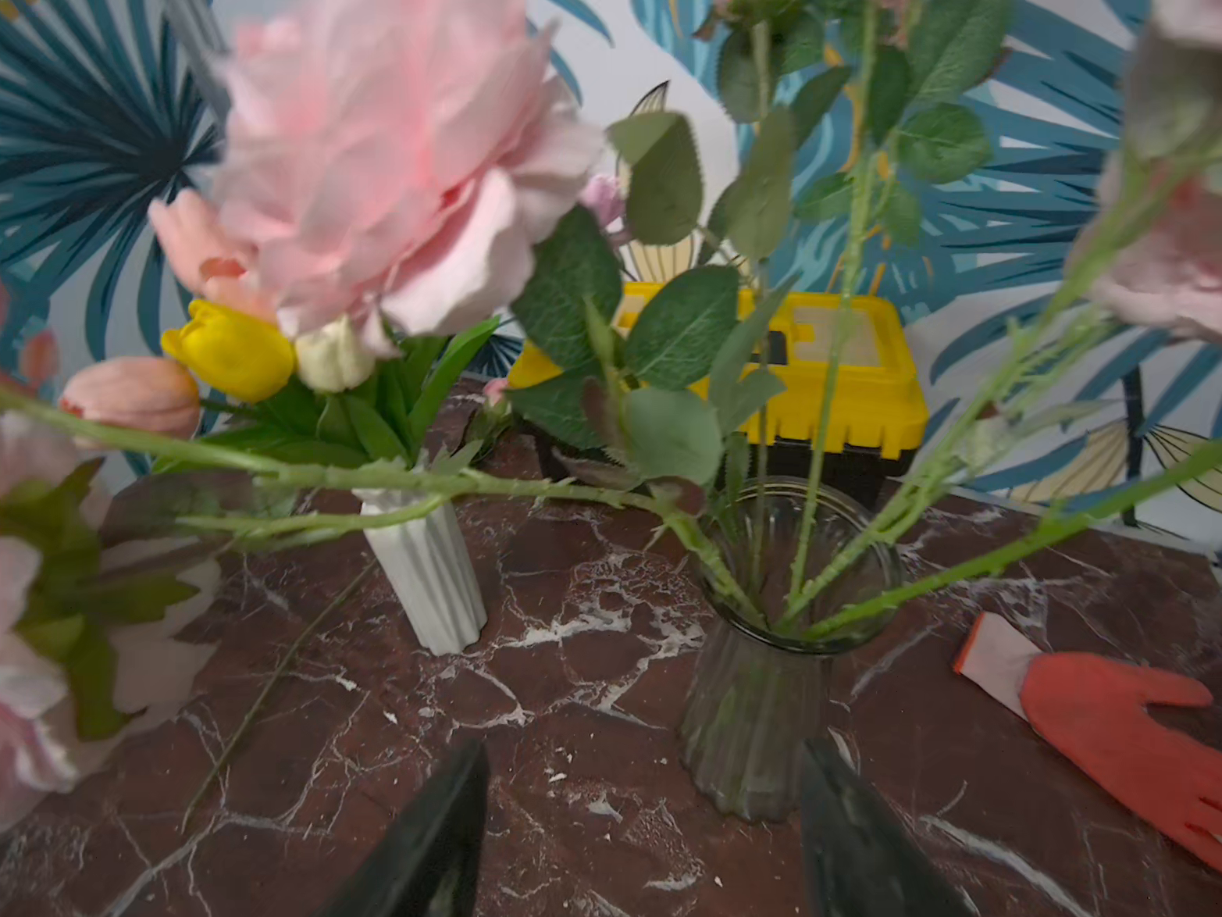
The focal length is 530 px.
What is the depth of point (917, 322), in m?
0.537
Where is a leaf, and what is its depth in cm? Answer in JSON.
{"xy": [689, 317], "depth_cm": 15.4}
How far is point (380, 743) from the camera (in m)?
0.404
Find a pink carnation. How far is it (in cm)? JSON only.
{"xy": [408, 158], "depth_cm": 8.4}
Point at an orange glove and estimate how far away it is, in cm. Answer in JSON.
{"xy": [1084, 694], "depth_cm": 40.8}
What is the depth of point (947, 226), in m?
0.481
